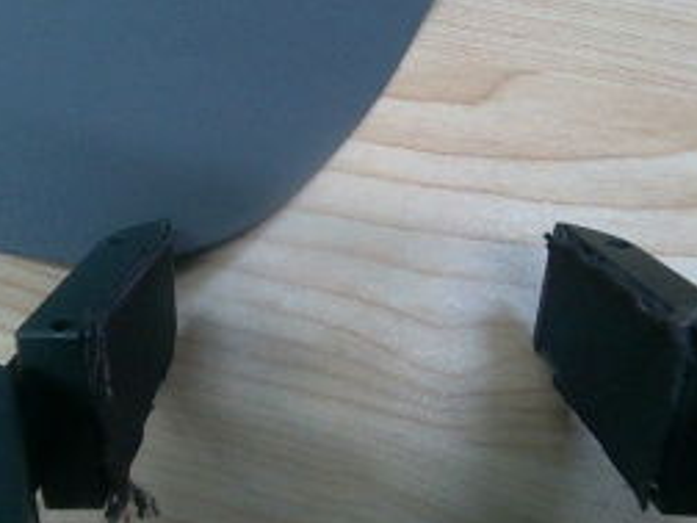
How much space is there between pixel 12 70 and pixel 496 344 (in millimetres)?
114

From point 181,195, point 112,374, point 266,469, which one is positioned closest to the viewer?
point 112,374

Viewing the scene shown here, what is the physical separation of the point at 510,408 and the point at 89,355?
0.249ft

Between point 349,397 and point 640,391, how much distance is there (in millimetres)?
49

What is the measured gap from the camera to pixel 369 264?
121 millimetres

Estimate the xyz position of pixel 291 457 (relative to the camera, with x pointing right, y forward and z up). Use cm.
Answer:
(-1.0, 10.3, -3.3)

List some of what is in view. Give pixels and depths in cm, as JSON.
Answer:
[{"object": "grey brim", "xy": [56, 62], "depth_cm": 12.4}]

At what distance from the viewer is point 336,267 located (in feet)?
0.39

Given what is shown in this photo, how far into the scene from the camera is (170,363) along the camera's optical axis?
10.1 cm

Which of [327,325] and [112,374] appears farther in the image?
[327,325]

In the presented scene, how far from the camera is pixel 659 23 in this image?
0.510 feet

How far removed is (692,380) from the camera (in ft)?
0.22

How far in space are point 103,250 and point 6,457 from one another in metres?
0.04

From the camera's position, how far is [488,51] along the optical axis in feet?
0.48

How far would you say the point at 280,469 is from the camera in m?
0.10

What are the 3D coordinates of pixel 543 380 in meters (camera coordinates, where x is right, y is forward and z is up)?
(0.035, 0.113, -0.022)

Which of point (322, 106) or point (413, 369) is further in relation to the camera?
point (322, 106)

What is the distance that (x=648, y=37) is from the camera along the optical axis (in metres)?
0.15
